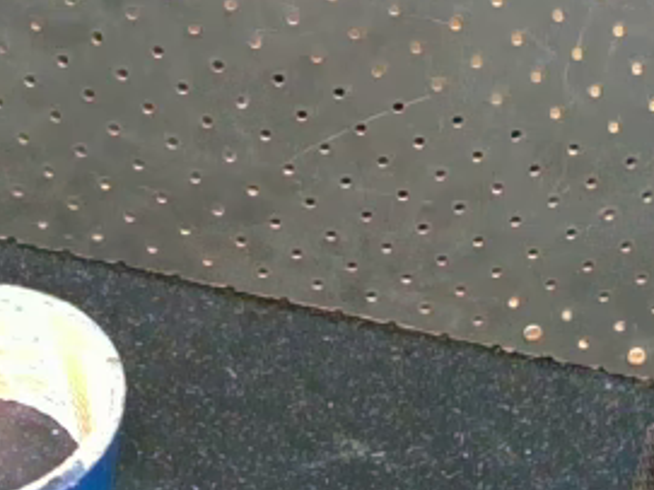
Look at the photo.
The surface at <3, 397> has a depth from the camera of 29 centimetres.
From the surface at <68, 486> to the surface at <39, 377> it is 7 centimetres.
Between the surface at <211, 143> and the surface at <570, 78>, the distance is 16 centimetres.
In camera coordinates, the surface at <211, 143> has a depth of 35 centimetres.
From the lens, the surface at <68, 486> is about 22 centimetres away.
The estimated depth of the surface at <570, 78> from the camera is 33 centimetres.
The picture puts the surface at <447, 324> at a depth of 39 centimetres.
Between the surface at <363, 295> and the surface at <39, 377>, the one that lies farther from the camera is the surface at <363, 295>.
